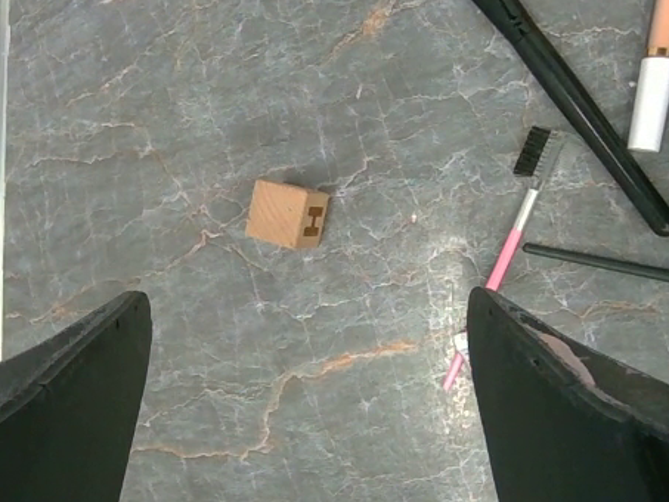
Looking through the camera, pixel (514, 344) is about 4.5 inches away.
Looking through the camera, the bench @ (166, 92) is about 14.9 inches away.
Looking through the camera, the brush @ (550, 77) is about 11.3 inches away.
